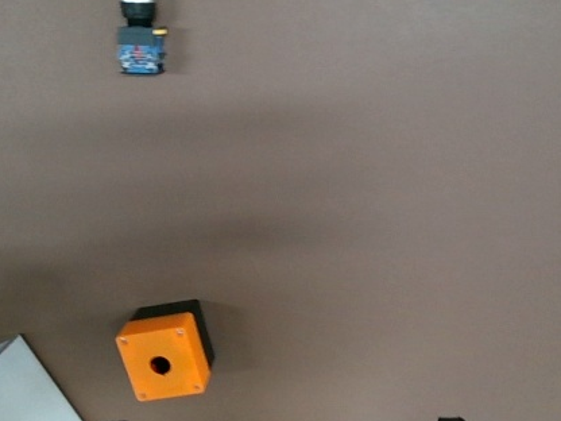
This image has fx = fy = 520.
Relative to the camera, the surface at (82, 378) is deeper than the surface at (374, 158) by 10.8 cm.
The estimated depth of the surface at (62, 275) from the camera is 58.3 cm.
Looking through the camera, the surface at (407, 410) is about 59.7 cm away.
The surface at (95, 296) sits 58.7 cm from the camera.
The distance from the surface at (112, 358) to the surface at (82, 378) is 4.9 cm.
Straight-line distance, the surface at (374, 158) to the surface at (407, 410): 30.6 cm.
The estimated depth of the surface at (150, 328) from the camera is 53.1 cm.
